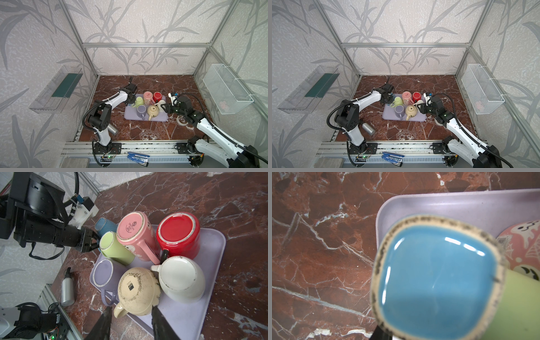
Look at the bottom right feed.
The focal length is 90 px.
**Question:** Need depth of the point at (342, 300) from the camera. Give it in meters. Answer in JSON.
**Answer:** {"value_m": 0.159}

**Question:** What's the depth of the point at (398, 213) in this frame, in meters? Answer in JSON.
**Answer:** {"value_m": 0.133}

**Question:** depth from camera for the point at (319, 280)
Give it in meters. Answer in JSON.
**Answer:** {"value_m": 0.157}

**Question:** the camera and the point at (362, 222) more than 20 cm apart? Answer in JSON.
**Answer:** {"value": false}

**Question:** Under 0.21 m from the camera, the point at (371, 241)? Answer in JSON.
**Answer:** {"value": true}

